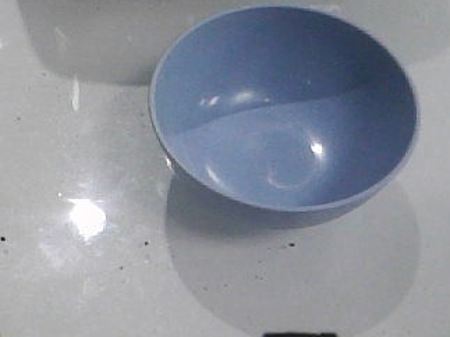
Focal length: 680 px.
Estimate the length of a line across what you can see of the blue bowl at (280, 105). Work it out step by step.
Real span ~ 13.4 cm
Opposite edges: (158, 66), (410, 150)
Apparent span = sqrt((410 - 158)**2 + (150 - 66)**2) = 266 px
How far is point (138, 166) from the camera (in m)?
0.395
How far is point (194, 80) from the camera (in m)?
0.387
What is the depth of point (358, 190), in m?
0.348
